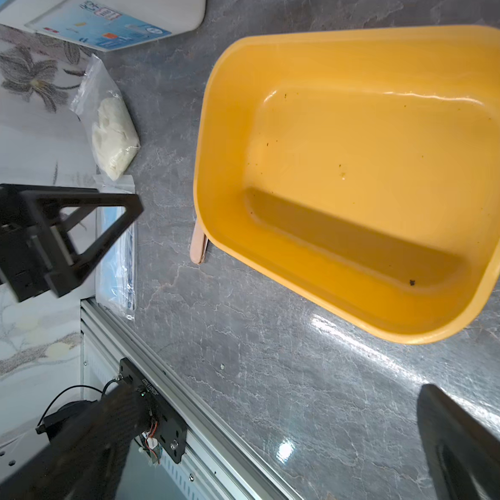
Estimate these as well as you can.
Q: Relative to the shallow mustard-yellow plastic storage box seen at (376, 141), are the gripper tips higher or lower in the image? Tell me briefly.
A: The gripper tips are lower in the image.
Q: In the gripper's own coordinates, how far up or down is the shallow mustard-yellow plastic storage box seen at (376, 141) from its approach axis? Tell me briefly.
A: It's 49 millimetres up in the gripper's frame.
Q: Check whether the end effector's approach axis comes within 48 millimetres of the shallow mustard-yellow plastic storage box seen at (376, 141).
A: No.
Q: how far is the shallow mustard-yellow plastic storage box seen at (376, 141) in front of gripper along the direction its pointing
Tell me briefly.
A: It's 177 millimetres.
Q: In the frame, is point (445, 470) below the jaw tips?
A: Yes.
